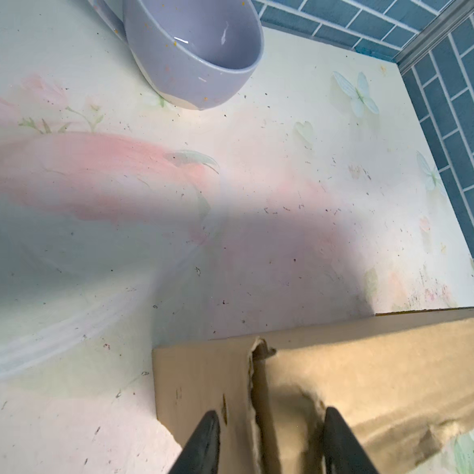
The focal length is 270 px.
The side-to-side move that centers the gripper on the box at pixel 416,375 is 0.071 metres right.
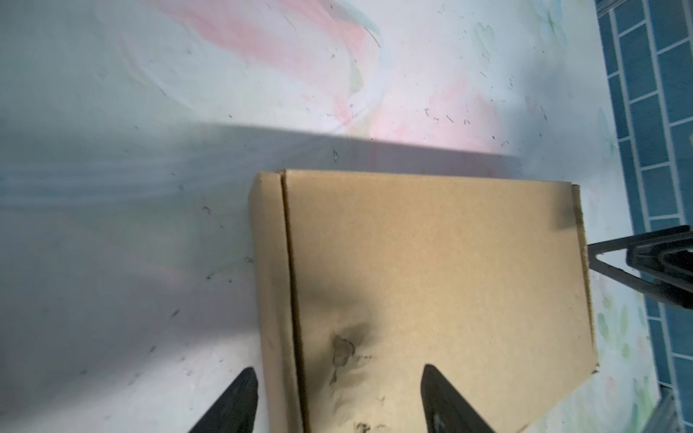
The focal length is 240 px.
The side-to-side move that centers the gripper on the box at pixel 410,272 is 0.041 metres right.
